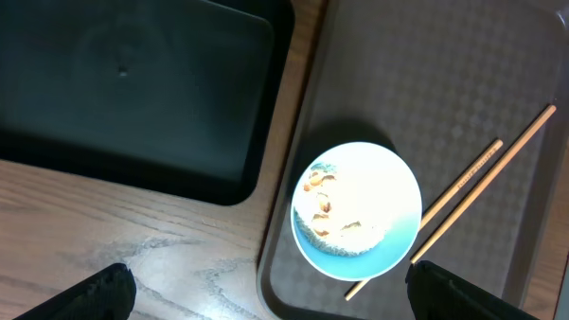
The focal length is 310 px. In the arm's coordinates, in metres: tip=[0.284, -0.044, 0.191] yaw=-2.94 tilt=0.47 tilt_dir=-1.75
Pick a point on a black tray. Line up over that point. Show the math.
Black tray: pixel (437, 76)
Spot straight below the gripper: (228, 203)
Gap right in the image ≈ 0.217 m
Gap up in the image ≈ 0.131 m
Image right, in the arm's axes = (cos(yaw), sin(yaw)) = (cos(-2.94), sin(-2.94)) = (-0.980, -0.200)
Image up, in the arm's axes = (-sin(yaw), cos(yaw)) = (0.200, -0.980)
Move = gap right × image right + gap up × image up = 0.217 × (-0.980, -0.200) + 0.131 × (0.200, -0.980) = (-0.186, -0.172) m
Goal = tip + move = (0.284, -0.044) + (-0.186, -0.172) = (0.098, -0.216) m
Distance to move = √((-0.186)² + (-0.172)²) = 0.253 m
Lined up already (within 0.02 m)? 0.253 ≥ 0.02, so no
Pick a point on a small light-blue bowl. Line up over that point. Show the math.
Small light-blue bowl: pixel (393, 199)
Spot straight below the gripper: (228, 203)
Gap right in the image ≈ 0.154 m
Gap up in the image ≈ 0.004 m
Image right, in the arm's axes = (cos(yaw), sin(yaw)) = (cos(-2.94), sin(-2.94)) = (-0.980, -0.200)
Image up, in the arm's axes = (-sin(yaw), cos(yaw)) = (0.200, -0.980)
Move = gap right × image right + gap up × image up = 0.154 × (-0.980, -0.200) + 0.004 × (0.200, -0.980) = (-0.150, -0.035) m
Goal = tip + move = (0.284, -0.044) + (-0.150, -0.035) = (0.134, -0.079) m
Distance to move = √((-0.150)² + (-0.035)²) = 0.154 m
Lined up already (within 0.02 m)? 0.154 ≥ 0.02, so no
